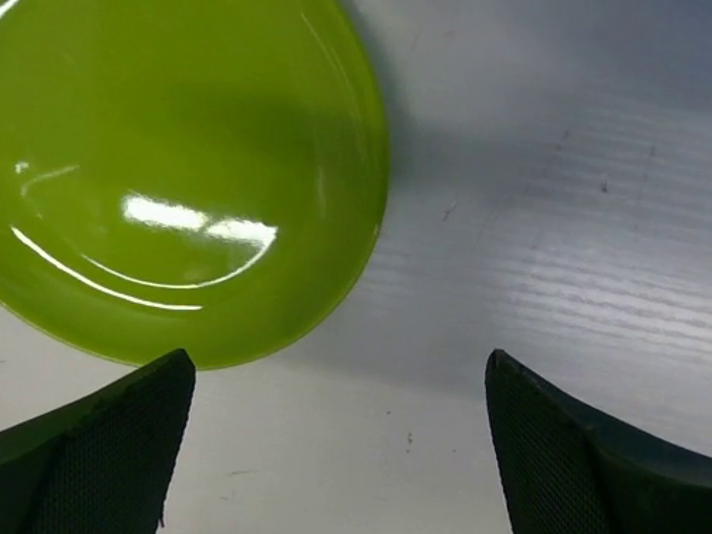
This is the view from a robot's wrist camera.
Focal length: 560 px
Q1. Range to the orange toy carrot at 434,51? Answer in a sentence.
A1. There isn't an orange toy carrot in this view.

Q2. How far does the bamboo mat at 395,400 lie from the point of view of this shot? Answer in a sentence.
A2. I can't see the bamboo mat here.

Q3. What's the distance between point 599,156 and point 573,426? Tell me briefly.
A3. Straight line: 107 mm.

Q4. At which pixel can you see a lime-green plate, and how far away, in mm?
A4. 145,148, 177 mm

